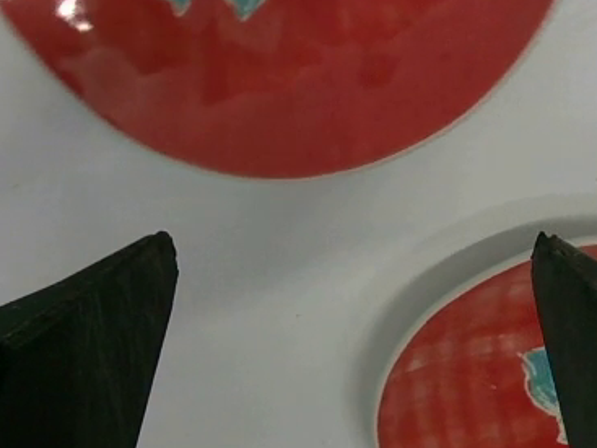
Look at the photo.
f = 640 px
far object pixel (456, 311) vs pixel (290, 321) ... pixel (290, 321)
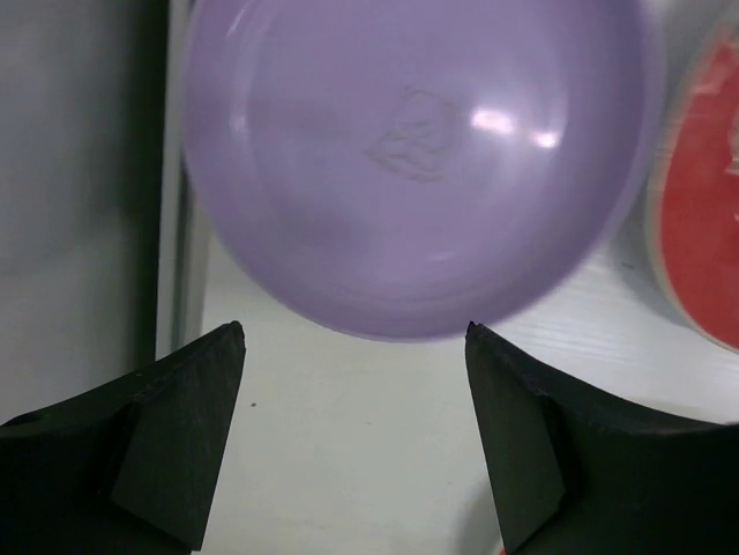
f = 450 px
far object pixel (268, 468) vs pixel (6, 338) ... pixel (268, 468)
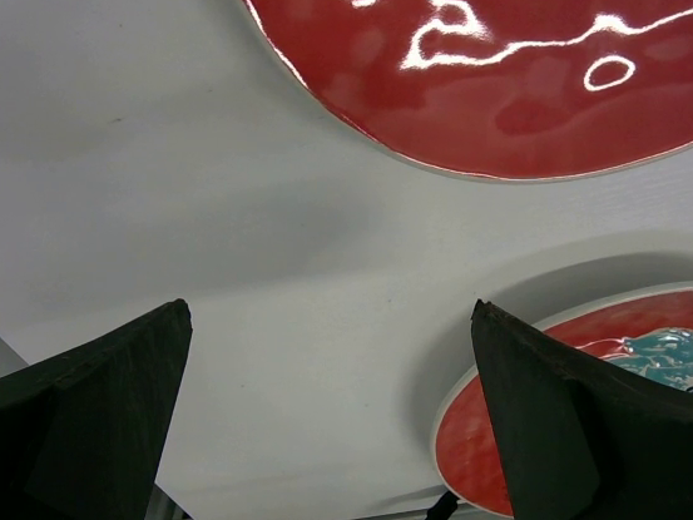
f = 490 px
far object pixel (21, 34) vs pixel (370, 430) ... pixel (370, 430)
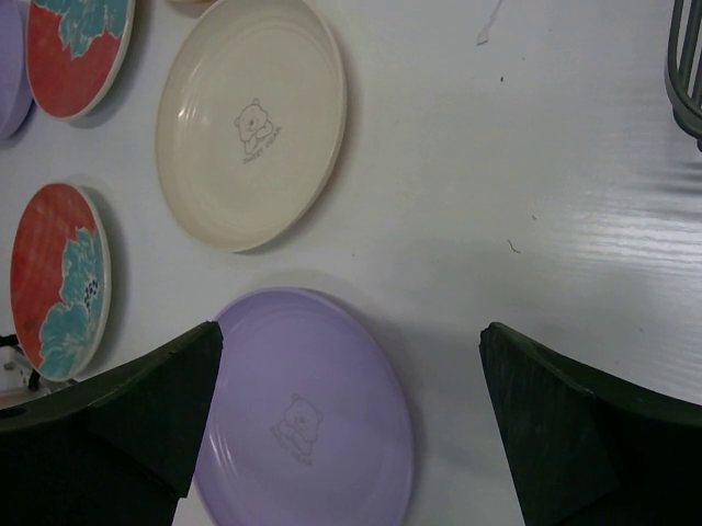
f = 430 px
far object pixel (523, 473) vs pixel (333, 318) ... pixel (333, 318)
